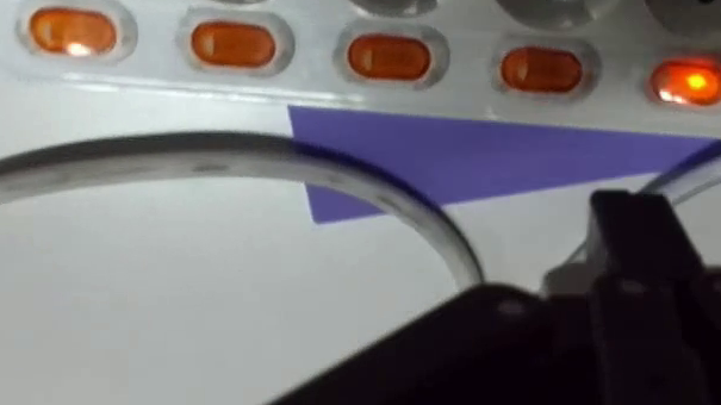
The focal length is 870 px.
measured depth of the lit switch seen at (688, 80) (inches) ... 9.1
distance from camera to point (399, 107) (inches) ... 9.6
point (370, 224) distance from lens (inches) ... 11.6
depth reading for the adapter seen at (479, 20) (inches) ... 9.1
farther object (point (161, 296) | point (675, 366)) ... point (161, 296)
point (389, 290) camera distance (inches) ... 12.0
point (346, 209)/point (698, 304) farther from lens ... point (346, 209)
